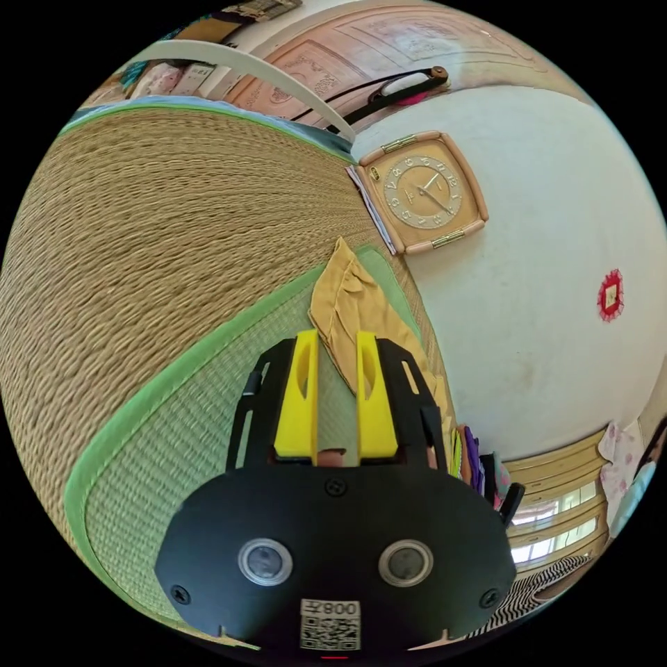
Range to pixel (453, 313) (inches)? 31.2 in.
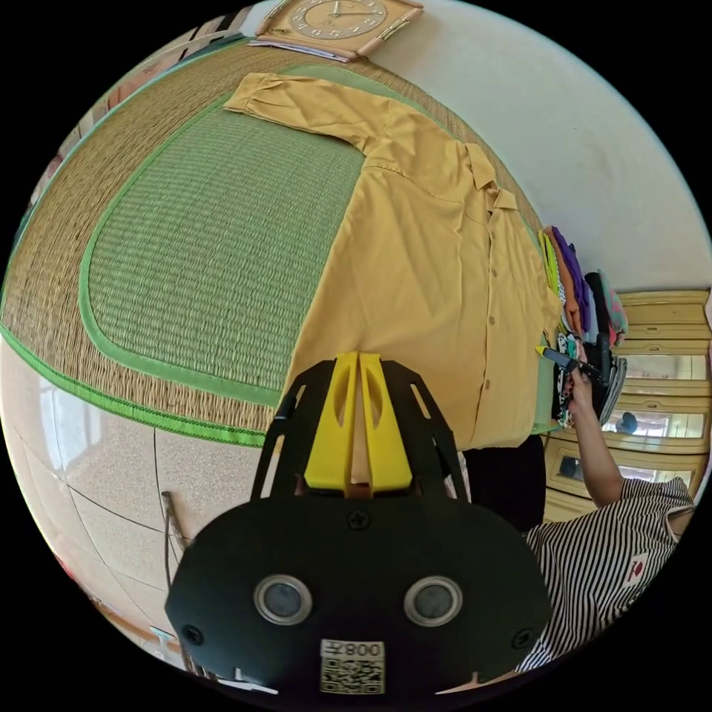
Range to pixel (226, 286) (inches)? 5.9 in.
